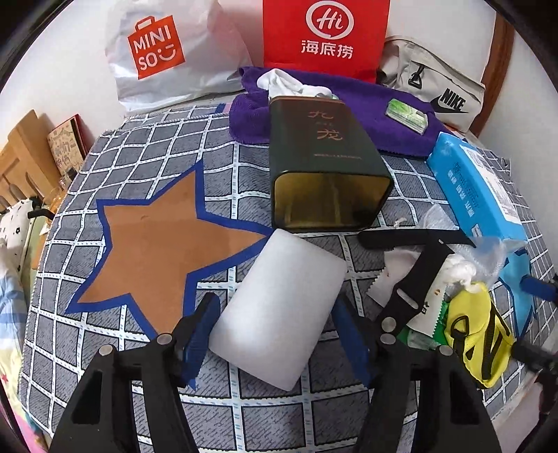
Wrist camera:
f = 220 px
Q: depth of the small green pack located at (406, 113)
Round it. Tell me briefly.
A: Looks like 26 centimetres.
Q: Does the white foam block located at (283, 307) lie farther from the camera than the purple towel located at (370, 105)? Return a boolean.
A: False
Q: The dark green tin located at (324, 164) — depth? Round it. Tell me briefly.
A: Looks like 12 centimetres.
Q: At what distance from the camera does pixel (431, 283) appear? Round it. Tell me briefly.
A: Looks like 13 centimetres.
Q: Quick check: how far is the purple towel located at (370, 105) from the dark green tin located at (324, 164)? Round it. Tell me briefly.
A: Close to 31 centimetres.
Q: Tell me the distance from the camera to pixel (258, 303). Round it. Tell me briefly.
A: About 11 centimetres from the camera.
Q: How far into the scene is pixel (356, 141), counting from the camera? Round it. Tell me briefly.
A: Approximately 13 centimetres.
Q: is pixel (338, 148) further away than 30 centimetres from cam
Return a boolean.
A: False
